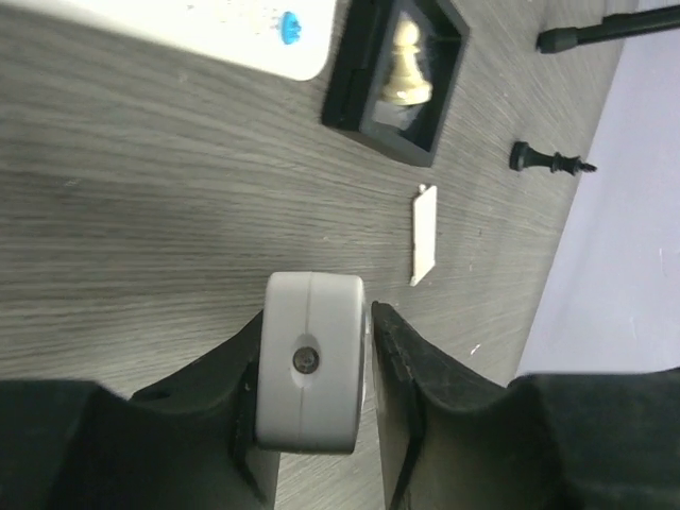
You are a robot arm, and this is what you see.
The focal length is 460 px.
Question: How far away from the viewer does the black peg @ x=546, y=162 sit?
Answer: around 0.377 m

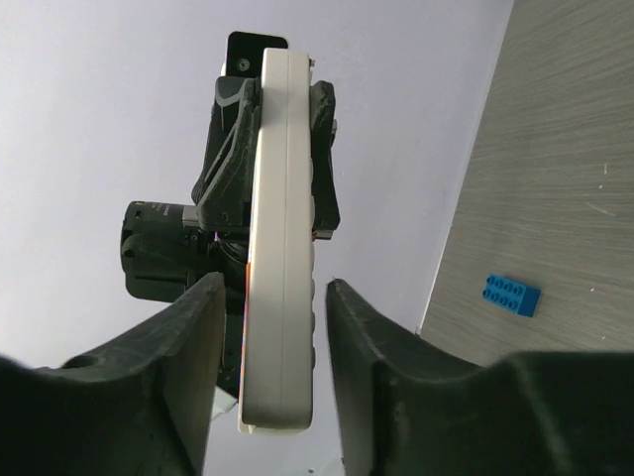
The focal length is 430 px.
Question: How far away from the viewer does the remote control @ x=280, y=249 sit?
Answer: around 0.134 m

